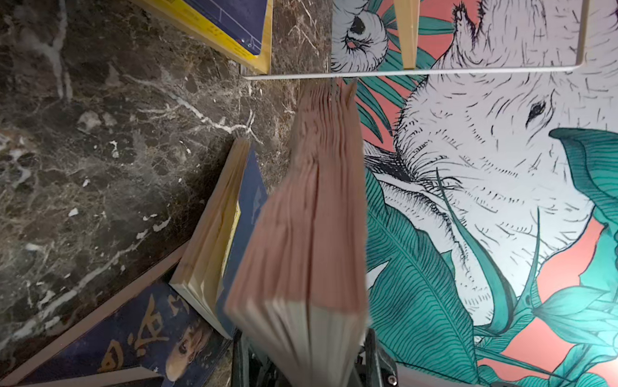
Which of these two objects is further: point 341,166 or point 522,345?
point 522,345

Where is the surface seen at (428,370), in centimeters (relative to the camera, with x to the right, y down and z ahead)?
(33.4, 46.1, 87.1)

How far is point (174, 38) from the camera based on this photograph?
0.289 meters

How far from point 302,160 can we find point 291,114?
45.2 cm

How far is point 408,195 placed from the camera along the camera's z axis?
0.816 meters

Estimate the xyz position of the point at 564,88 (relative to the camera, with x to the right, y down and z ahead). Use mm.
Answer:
(566, -216, 673)

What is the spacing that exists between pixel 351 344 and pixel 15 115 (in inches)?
8.63

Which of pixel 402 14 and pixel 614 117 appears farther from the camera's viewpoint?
pixel 614 117

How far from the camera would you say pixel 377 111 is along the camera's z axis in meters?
0.814

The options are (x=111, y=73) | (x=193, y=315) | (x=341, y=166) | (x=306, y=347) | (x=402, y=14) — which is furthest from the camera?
(x=193, y=315)

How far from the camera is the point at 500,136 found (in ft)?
2.379

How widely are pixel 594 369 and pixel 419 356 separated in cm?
40.1

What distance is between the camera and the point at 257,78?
1.262ft

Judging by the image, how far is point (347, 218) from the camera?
95mm

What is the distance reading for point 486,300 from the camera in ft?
2.587

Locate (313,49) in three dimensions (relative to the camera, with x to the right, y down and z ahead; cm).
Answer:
(1.0, -27.4, 63.5)

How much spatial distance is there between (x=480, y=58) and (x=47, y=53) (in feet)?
2.625

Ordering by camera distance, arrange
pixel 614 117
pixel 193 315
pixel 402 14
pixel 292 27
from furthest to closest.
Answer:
pixel 614 117 > pixel 292 27 > pixel 193 315 > pixel 402 14

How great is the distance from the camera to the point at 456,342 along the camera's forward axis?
32.69 inches

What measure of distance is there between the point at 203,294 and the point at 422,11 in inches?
30.42

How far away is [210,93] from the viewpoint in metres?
0.342

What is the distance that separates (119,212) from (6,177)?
7.5 centimetres

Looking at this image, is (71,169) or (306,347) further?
(71,169)
